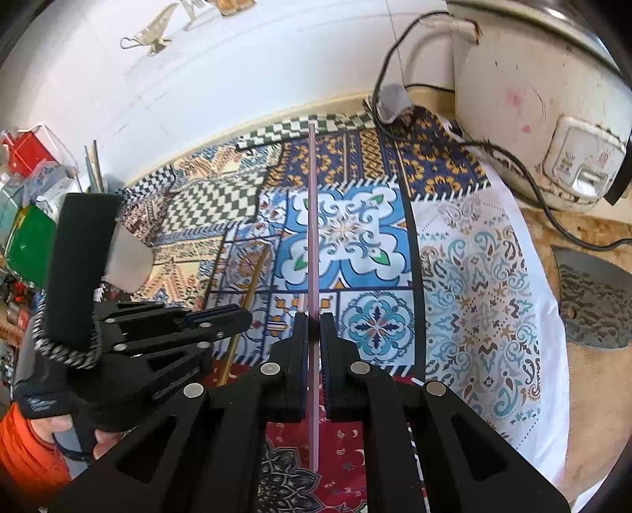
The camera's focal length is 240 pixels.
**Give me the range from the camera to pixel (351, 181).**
around 27.7 cm

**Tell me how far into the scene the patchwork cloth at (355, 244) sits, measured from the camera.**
around 22.9 cm

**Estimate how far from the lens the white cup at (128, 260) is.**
around 28.0 cm

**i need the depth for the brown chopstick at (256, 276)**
around 25.0 cm

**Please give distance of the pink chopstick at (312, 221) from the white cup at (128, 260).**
around 29.5 cm

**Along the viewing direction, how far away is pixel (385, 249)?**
around 21.6 cm

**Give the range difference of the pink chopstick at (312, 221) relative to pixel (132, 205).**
around -33.8 cm

